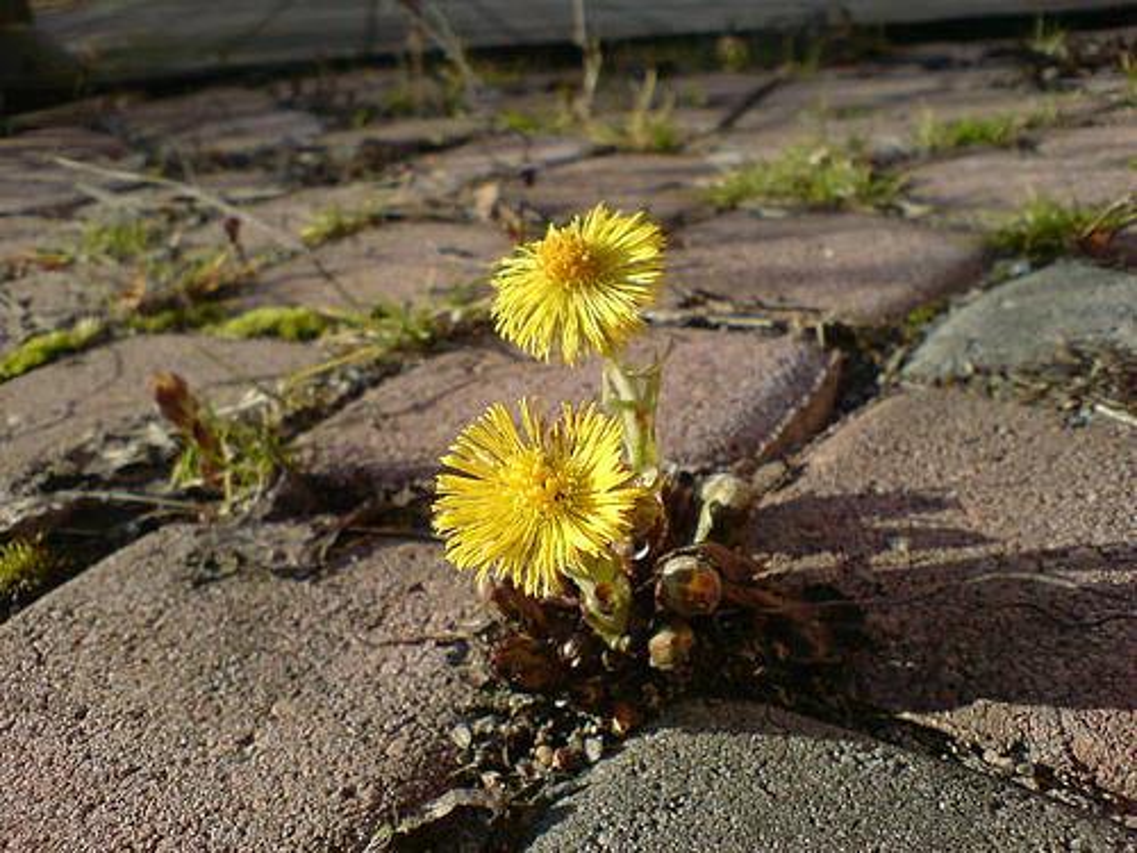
The distance between the lens and the gray paving stone seen at [694, 403] is 42.0 centimeters.
In this image, the depth of the small green weed seen at [810, 180] is roughly 58.3 centimeters.
The yellow flower head seen at [533, 494] is at a depth of 31.2 centimeters.
The distance from the gray paving stone seen at [694, 403] to the small green weed seen at [810, 180] is 18.1 centimeters.
